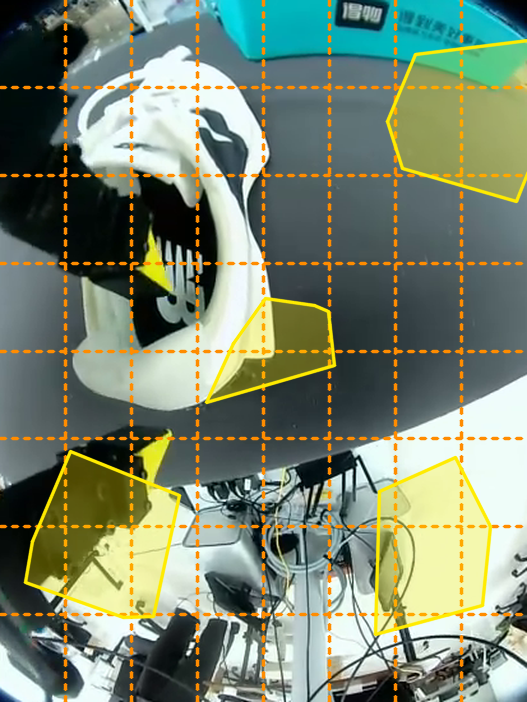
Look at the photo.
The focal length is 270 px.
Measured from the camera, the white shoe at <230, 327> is 103 mm away.
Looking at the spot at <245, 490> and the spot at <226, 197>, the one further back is the spot at <245, 490>.
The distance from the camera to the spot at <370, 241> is 175 mm.
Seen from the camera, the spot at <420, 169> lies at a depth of 163 mm.
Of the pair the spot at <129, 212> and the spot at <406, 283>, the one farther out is the spot at <406, 283>.
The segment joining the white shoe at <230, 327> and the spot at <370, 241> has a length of 136 mm.
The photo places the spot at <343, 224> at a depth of 175 mm.
